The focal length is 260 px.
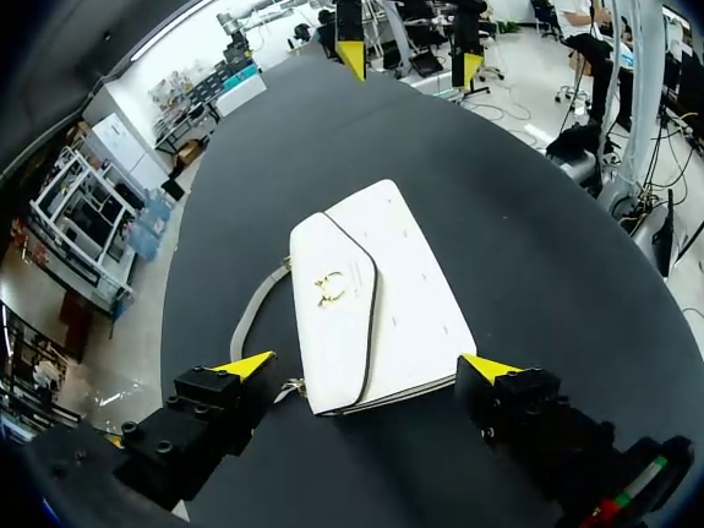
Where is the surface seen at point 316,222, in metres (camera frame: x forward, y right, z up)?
(0.278, -0.039, 0.045)

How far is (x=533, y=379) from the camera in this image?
2.40 inches

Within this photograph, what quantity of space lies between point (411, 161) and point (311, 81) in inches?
34.08

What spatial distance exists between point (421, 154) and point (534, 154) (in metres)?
0.175

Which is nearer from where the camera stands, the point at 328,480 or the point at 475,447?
the point at 475,447

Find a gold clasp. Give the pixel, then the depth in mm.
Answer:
(332, 287), 226 mm

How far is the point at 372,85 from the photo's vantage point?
2.005 ft

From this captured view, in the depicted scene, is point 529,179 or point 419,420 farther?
point 529,179

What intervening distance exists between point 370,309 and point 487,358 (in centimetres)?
11.4

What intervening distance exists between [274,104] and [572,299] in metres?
1.104

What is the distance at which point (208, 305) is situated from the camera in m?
0.364

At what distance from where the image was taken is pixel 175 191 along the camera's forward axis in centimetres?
308.5

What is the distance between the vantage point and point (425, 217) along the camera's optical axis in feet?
0.972

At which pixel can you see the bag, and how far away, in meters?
(372, 295), 0.202 meters

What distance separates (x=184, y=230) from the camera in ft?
1.823

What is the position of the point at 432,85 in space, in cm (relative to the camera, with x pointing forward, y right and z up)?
(162.9, 61.8, 142.6)

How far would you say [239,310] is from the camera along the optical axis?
33.2 cm

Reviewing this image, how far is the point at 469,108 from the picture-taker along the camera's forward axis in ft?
5.652

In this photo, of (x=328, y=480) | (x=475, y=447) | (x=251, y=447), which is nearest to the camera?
(x=475, y=447)
